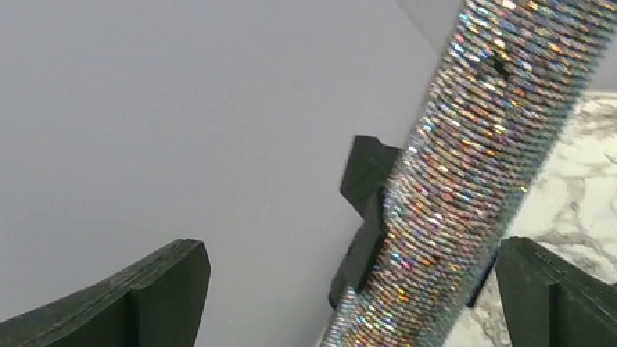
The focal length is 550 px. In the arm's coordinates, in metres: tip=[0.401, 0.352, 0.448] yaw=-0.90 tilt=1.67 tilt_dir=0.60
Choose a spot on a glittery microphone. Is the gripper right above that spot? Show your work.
Glittery microphone: pixel (488, 125)
Where the gripper would land: (420, 309)
Offset right in the image ≈ 0.046 m
Offset up in the image ≈ 0.020 m
Image right, in the arm's axes = (cos(yaw), sin(yaw)) = (cos(-0.90), sin(-0.90)) = (0.622, -0.783)
Image up, in the arm's axes = (-sin(yaw), cos(yaw)) = (0.783, 0.622)
Move = offset right × image right + offset up × image up = 0.046 × (0.622, -0.783) + 0.020 × (0.783, 0.622) = (0.044, -0.024) m
Target = tip + move = (0.401, 0.352) + (0.044, -0.024) = (0.445, 0.328) m
Distance to move = √(0.044² + (-0.024)²) = 0.050 m
Lined up (within 0.02 m)? 0.050 ≥ 0.02, so no
